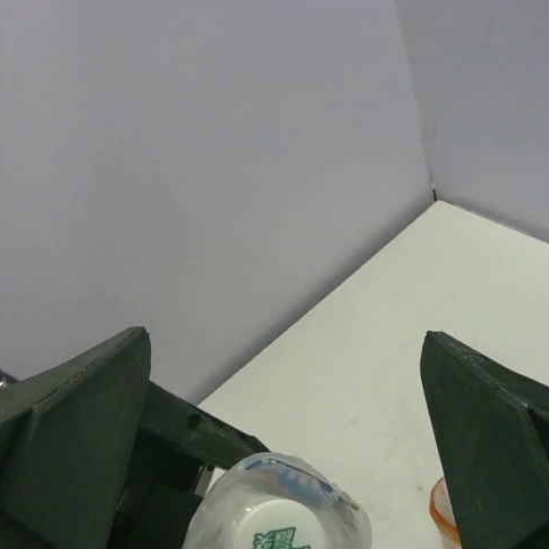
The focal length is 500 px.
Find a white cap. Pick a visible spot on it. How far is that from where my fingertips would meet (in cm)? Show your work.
Where the fingertips would meet: pixel (283, 334), depth ≈ 14.9 cm
White cap: pixel (278, 520), depth ≈ 17.5 cm
Ahead = object depth - fingertip depth = 17.5 - 14.9 = 2.6 cm
Right of the fingertips ≈ -0.2 cm
Down from the fingertips ≈ 6.9 cm
Straight-line distance = √(ahead² + right² + down²) = √(2.6² + (-0.2)² + 6.9²) = 7.4 cm
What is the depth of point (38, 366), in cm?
66.4
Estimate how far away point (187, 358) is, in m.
0.810
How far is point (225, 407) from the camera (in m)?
0.834
